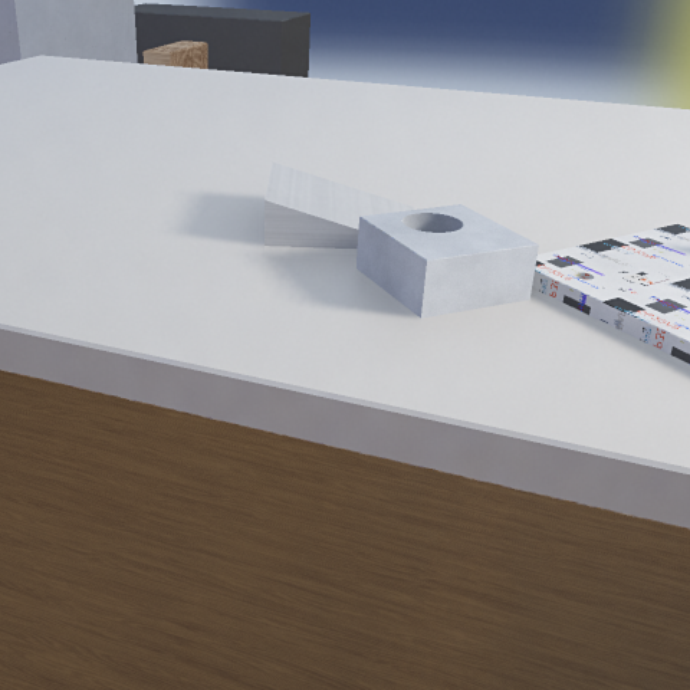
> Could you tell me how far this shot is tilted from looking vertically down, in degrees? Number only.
63
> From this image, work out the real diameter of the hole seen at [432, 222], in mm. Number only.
37
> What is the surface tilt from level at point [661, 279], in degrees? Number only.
0
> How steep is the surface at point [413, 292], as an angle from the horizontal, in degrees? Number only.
90
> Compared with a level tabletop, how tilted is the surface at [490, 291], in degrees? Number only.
90
